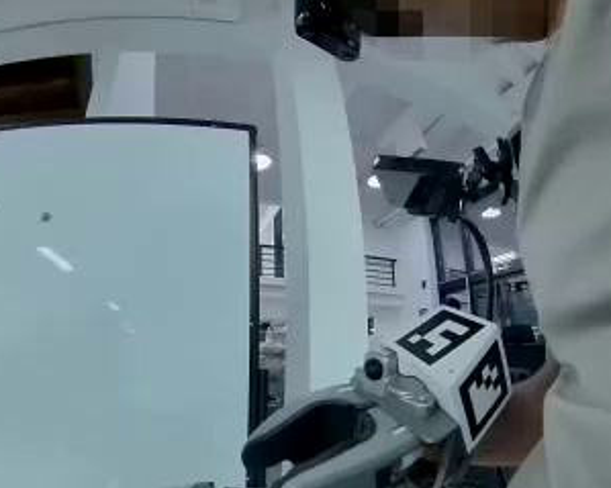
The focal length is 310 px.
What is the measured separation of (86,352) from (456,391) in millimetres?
572

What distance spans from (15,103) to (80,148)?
1553mm

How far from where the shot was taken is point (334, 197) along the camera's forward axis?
111.6 cm

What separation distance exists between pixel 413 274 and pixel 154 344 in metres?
5.07

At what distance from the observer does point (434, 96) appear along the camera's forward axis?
2.97 metres

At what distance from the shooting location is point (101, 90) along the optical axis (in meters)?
1.23

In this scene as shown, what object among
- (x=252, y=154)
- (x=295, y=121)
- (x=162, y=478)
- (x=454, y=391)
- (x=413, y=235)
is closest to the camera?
(x=454, y=391)

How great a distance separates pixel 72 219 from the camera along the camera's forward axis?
1.719 ft

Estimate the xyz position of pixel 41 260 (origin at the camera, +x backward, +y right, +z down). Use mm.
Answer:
(-471, -506, -1)

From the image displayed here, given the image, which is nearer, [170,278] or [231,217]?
[170,278]

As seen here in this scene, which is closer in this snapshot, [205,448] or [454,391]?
[454,391]

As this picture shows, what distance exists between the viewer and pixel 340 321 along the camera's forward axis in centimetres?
95.9

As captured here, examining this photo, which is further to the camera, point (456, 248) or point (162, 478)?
point (456, 248)

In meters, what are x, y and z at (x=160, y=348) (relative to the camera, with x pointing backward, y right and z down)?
(-0.502, -0.265, 0.186)

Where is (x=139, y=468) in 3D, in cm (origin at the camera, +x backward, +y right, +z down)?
(-40.1, -28.8, 40.3)

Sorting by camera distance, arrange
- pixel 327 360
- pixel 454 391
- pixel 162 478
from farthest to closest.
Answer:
pixel 327 360
pixel 162 478
pixel 454 391

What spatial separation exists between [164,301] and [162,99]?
1.63m

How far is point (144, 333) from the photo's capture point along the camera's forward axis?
1.641 ft

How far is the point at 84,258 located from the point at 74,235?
56 mm

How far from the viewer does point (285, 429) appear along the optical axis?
0.20 meters

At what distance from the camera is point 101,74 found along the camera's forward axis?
1.26 metres

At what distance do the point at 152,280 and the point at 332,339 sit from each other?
58.5cm

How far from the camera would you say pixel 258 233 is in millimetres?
663
